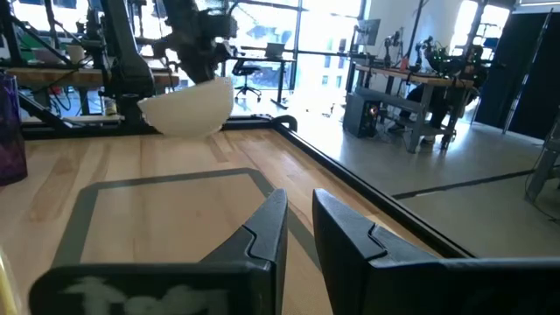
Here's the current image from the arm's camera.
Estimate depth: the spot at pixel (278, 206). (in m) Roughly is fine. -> About 0.09 meters.
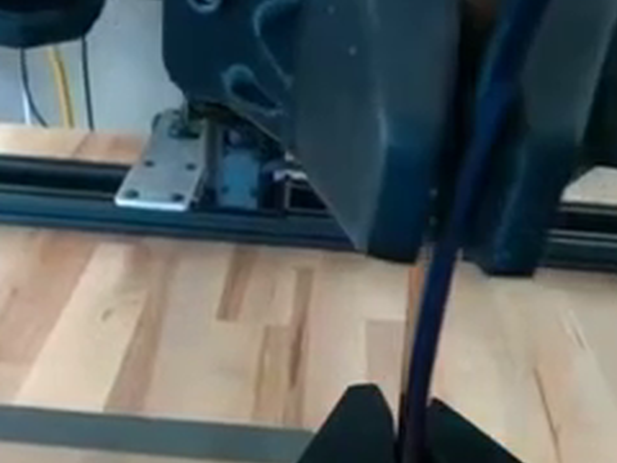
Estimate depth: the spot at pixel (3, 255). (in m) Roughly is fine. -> About 0.53 meters.
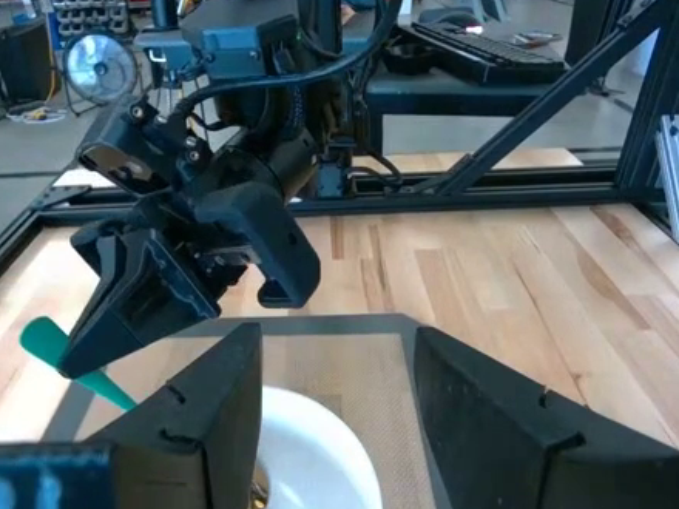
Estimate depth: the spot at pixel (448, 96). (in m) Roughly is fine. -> About 0.85 meters.
